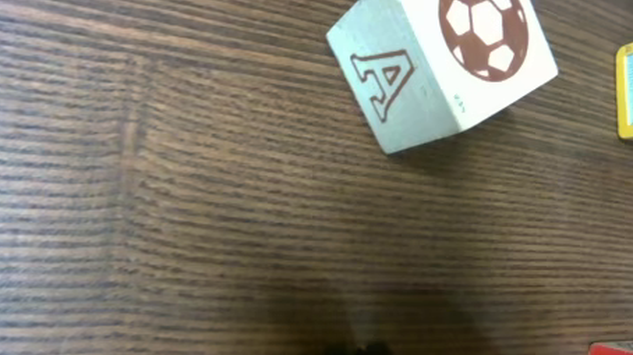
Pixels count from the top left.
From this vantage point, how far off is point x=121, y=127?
88 mm

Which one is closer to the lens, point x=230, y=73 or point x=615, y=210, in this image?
Point x=230, y=73

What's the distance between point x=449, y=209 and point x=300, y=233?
40 mm

